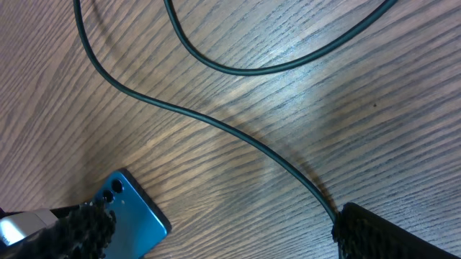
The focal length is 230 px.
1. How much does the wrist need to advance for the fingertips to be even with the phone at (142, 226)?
8.2 centimeters
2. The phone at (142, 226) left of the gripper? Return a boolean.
True
